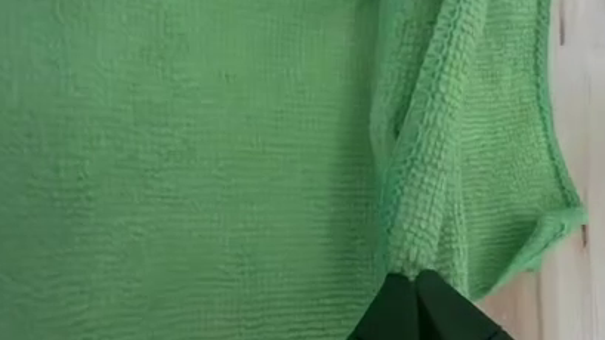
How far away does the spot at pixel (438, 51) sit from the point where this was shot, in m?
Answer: 0.134 m or so.
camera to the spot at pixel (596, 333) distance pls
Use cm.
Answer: The depth is 17.4 cm.
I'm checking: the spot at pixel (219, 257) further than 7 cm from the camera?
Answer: yes
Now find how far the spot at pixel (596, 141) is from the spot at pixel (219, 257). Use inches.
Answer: Around 5.8 in, point to point.
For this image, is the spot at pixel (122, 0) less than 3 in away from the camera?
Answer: no
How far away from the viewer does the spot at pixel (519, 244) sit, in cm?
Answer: I'd estimate 15.5 cm.
